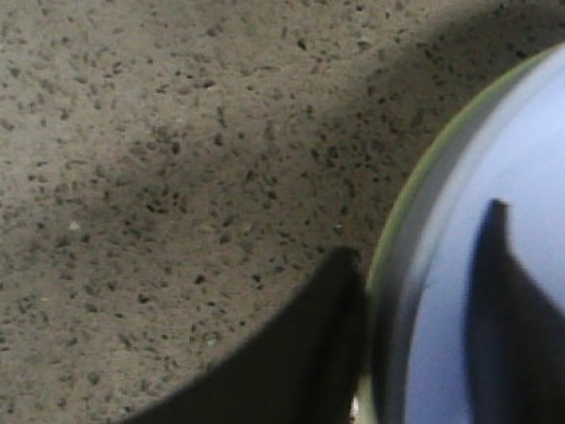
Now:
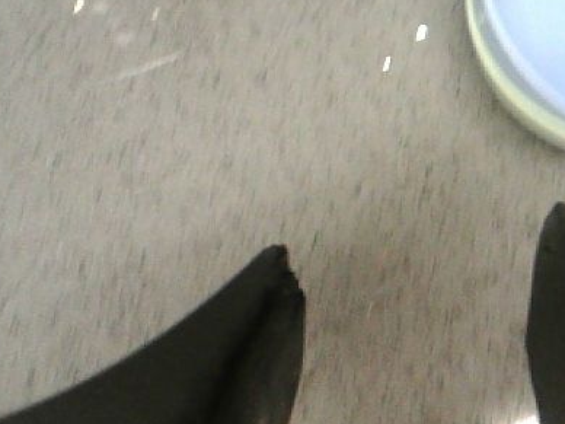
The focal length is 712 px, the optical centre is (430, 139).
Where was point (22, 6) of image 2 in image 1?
out of view
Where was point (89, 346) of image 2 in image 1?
out of view
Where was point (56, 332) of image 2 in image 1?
out of view
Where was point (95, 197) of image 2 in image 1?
out of view
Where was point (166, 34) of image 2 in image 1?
out of view
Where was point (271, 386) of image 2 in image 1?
on the gripper
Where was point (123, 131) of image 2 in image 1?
out of view
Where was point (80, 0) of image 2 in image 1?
out of view
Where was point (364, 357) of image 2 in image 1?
out of view
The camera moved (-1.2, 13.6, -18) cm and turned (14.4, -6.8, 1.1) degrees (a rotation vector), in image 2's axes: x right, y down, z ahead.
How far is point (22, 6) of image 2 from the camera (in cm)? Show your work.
Same point in image 1: out of view, so can't triangulate
Estimated depth ≈ 34.2 cm
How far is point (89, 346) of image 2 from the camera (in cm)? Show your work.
Same point in image 1: out of view, so can't triangulate
Estimated depth ≈ 29.2 cm
